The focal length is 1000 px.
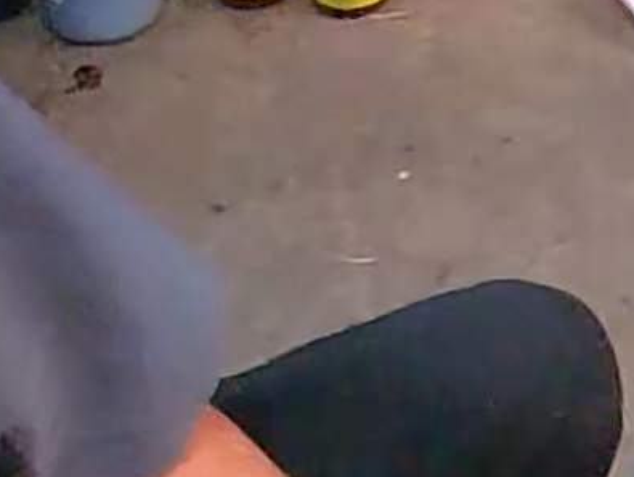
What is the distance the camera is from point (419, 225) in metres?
1.156

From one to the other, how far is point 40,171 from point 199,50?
102.3 cm

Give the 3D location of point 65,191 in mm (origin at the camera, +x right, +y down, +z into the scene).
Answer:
(-79, -14, 307)

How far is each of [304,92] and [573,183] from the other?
0.341 m

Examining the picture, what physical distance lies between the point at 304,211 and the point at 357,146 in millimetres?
100

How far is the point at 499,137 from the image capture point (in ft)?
3.935

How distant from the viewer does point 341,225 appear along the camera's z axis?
1167 millimetres

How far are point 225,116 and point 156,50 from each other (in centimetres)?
15.0

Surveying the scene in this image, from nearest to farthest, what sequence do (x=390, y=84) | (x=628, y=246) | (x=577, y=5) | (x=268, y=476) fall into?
(x=268, y=476)
(x=628, y=246)
(x=390, y=84)
(x=577, y=5)

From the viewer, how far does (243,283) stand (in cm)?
113.3

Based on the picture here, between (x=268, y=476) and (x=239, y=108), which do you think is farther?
(x=239, y=108)

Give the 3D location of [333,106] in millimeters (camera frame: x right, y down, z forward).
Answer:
(19, -161, 1224)

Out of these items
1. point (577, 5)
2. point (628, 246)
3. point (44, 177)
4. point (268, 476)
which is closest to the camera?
point (44, 177)

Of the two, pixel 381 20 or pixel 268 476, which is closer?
pixel 268 476

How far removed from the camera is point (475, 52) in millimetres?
1313

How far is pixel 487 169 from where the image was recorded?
1179 mm

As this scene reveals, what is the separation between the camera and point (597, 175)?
3.855ft

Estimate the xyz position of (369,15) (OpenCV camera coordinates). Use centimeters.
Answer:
(7.2, -30.5, 136.2)

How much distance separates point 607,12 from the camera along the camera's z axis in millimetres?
1378

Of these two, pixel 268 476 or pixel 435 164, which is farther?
pixel 435 164

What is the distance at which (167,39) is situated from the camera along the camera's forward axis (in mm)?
1297

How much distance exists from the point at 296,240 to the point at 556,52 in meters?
0.449

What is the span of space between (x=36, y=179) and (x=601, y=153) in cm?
98.6
